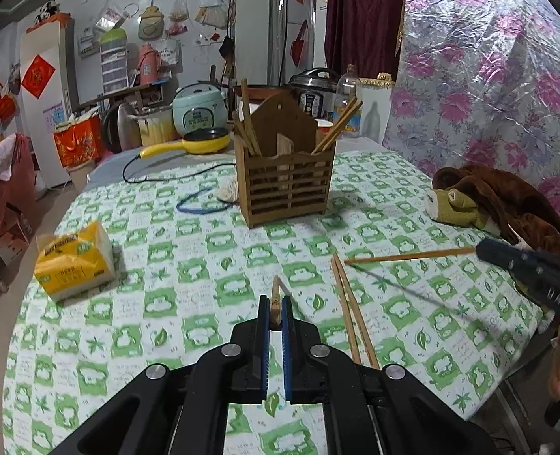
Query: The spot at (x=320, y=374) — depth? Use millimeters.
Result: The camera is 67 mm from the spot at (x=320, y=374).
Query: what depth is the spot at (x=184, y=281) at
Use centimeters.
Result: The camera is 29.1 cm from the spot at (x=184, y=281).
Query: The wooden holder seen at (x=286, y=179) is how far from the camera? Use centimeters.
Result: 36.4 cm.
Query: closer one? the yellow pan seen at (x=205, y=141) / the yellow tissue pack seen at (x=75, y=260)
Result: The yellow tissue pack is closer.
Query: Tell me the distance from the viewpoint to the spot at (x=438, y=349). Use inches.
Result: It's 8.5 in away.
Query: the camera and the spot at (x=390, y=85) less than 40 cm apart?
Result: No.
